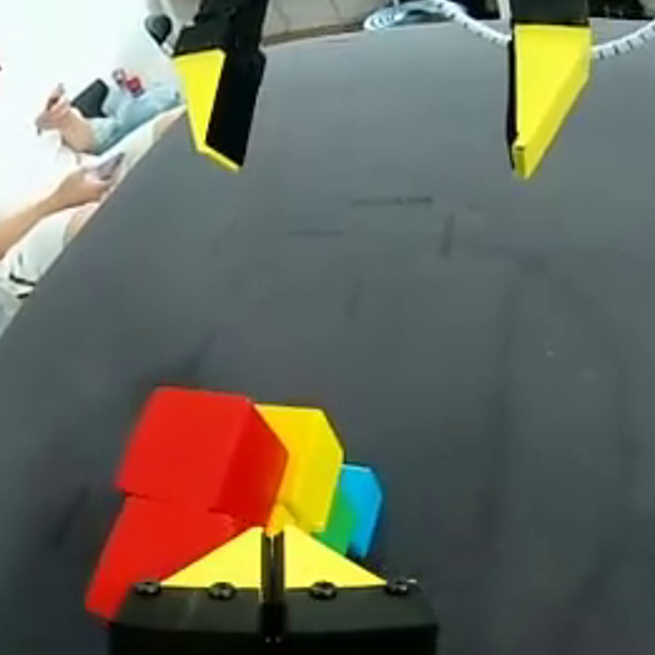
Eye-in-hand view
Please report the distance between the lens and the red cube seen at (204,452).
A) 103.0 centimetres
B) 24.8 centimetres
C) 12.2 centimetres
D) 50.5 centimetres
C

Measure longest side of the red cube seen at (204,452).
A) 4.0 centimetres
B) 8.8 centimetres
A

